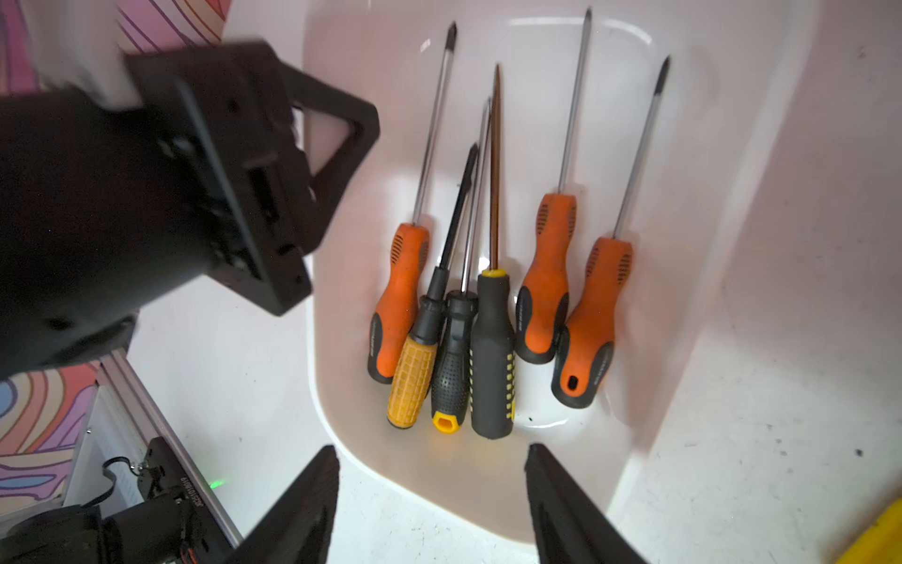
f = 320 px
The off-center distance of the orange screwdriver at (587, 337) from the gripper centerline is 7 cm right.
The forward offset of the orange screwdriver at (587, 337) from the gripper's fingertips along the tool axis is 7 cm.
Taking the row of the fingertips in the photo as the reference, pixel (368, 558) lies below it.
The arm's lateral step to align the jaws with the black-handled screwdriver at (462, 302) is 1 cm right.
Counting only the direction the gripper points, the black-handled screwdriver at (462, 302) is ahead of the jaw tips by 10 cm.
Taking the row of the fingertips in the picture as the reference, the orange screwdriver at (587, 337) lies above it.
